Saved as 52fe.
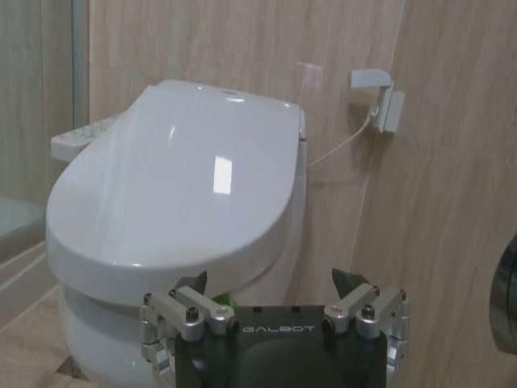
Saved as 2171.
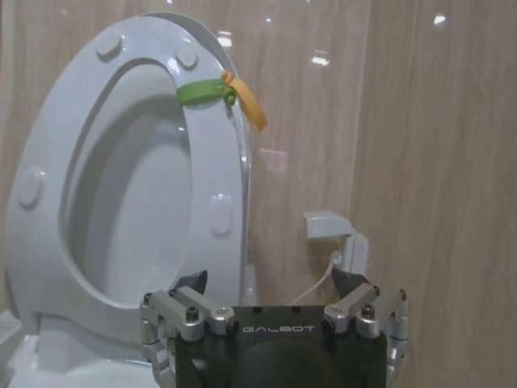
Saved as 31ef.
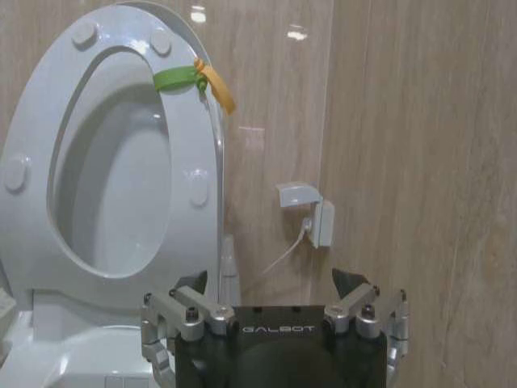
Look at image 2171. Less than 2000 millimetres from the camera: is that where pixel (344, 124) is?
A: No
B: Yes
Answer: B
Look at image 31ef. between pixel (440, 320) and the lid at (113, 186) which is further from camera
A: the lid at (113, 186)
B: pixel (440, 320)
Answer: A
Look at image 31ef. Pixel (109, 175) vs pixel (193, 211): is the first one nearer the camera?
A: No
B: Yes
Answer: A
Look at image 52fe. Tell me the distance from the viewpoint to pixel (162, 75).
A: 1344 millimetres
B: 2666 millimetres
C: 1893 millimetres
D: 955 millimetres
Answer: D
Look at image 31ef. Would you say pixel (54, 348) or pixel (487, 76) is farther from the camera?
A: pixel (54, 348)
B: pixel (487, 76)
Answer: A
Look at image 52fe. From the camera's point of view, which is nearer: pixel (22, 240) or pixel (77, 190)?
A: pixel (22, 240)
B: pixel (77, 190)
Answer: B
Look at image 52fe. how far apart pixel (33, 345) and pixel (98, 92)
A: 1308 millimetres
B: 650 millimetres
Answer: B
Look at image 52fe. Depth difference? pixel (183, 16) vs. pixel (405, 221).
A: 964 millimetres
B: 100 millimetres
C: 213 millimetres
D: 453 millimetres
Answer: C
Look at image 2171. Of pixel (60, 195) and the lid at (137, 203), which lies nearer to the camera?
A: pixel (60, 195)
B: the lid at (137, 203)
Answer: A
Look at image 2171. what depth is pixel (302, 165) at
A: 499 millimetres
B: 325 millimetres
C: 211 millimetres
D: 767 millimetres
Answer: D
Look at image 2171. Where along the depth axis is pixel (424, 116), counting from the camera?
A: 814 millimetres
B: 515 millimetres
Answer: B
